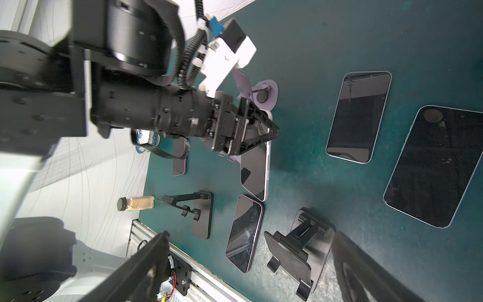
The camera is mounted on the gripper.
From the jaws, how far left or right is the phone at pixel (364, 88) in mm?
right: 205 mm
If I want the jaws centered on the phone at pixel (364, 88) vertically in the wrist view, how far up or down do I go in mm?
up: 40 mm
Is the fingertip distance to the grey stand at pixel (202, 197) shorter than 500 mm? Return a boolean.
true
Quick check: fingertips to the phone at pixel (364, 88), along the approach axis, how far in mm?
250 mm
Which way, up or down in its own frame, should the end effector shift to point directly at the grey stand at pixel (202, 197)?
down
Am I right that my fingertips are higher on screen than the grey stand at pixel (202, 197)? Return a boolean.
false
